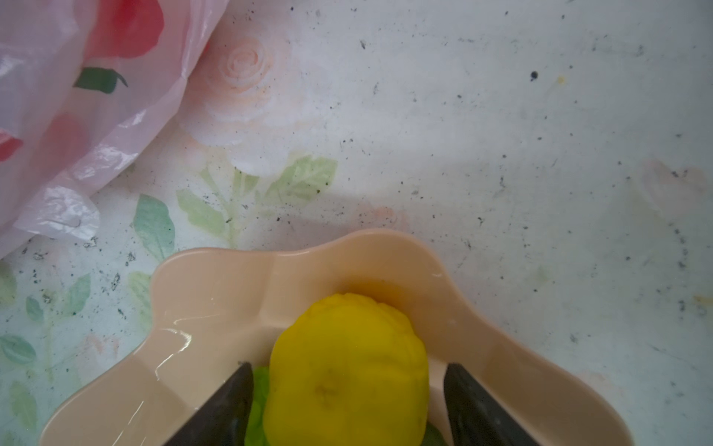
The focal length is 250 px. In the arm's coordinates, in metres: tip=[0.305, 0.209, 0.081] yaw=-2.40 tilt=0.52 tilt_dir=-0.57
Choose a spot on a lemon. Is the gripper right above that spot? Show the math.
Lemon: at (347, 395)
Going straight down, the gripper lands at: (346, 379)
Offset right in the picture ≈ 0.003 m
Offset up in the picture ≈ 0.000 m
Picture right, in the arm's axes = (cos(yaw), sin(yaw)) = (cos(-2.40), sin(-2.40)) = (-0.737, -0.675)
Picture up, in the arm's axes = (-sin(yaw), cos(yaw)) = (0.675, -0.737)
Move = offset right · picture right + offset up · picture up = 0.003 · (-0.737, -0.675) + 0.000 · (0.675, -0.737) = (-0.002, -0.002) m
Target = tip + move = (0.305, 0.209) + (-0.002, -0.002) = (0.303, 0.207) m
Distance to move = √((-0.002)² + (-0.002)²) = 0.003 m
Lined up (within 0.02 m)? 0.003 < 0.02, so yes
